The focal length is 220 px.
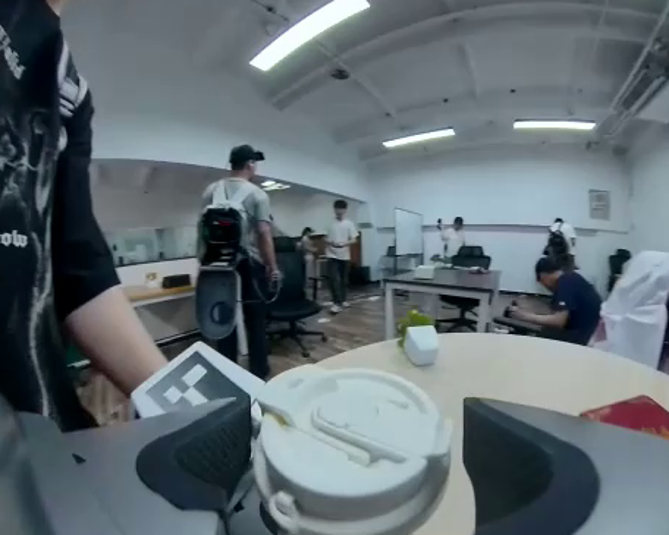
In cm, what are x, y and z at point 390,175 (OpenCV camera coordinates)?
(138.4, -234.4, 531.3)

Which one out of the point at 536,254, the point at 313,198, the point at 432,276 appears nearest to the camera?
the point at 432,276

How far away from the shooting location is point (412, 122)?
12.794 ft

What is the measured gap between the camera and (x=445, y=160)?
4423mm

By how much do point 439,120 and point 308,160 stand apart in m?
2.648

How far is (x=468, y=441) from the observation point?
0.198 feet

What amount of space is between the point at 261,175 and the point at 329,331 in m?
2.745

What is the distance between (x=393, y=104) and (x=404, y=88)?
47.0 cm

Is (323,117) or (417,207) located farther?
(417,207)

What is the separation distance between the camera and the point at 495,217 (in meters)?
3.885

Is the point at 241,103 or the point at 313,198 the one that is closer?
the point at 241,103

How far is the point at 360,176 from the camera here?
18.165ft

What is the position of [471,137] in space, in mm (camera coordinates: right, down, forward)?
(2724, -2743, 3766)

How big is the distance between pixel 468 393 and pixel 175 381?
1.453ft

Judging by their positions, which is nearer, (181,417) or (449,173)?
(181,417)

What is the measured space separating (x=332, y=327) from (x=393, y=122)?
4.086 m

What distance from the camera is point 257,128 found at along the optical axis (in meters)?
3.352

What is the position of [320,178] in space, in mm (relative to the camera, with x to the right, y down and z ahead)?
(-304, -1879, 4549)

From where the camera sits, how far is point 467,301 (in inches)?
88.20

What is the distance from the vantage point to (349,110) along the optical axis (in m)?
3.788

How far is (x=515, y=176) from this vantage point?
3.521 meters

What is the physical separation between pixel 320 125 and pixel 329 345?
4.376 meters

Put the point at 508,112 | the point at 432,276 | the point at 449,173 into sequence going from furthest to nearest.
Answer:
the point at 449,173 → the point at 508,112 → the point at 432,276
